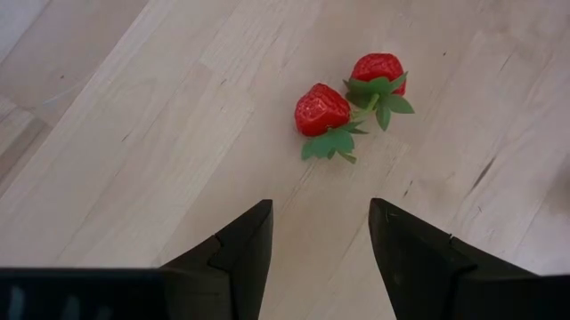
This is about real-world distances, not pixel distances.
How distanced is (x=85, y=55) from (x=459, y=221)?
0.25 meters

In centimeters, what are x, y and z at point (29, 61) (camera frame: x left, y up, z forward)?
(15.0, 5.9, 16.6)

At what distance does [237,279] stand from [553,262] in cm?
22.1

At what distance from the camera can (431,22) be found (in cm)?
18.7

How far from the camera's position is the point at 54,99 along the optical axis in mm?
166

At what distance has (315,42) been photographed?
18.1cm

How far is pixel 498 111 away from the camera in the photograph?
0.612ft

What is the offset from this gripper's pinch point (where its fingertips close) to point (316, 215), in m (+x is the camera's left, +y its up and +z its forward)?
(-0.007, -0.012, 0.063)

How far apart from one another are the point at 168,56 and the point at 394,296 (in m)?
0.17

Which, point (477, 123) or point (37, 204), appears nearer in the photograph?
point (37, 204)

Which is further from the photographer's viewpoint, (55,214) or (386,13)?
(386,13)

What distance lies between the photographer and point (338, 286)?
17.1 cm

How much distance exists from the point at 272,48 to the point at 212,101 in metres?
0.05

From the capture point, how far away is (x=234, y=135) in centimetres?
17.3

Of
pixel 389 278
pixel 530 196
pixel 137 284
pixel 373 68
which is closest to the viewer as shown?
pixel 137 284

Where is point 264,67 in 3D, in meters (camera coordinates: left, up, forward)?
(0.014, 0.059, 0.177)

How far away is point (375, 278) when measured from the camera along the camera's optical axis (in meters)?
0.09

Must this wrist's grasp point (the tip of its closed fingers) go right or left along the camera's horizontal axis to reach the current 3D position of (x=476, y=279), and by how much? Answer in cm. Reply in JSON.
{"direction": "right", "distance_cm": 2.2}

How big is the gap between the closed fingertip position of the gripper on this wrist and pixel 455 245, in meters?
0.05

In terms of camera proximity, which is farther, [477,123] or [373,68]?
[477,123]

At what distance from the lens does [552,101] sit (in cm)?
19.0

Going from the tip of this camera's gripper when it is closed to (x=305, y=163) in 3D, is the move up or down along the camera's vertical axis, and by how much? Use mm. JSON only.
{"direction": "up", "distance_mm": 19}

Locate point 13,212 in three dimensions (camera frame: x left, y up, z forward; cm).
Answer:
(15.3, -2.7, 16.0)

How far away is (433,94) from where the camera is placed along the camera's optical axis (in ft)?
0.60

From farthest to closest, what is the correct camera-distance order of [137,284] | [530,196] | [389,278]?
[530,196], [389,278], [137,284]

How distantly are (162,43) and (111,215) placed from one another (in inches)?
4.18

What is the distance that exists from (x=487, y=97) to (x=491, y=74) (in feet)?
0.05
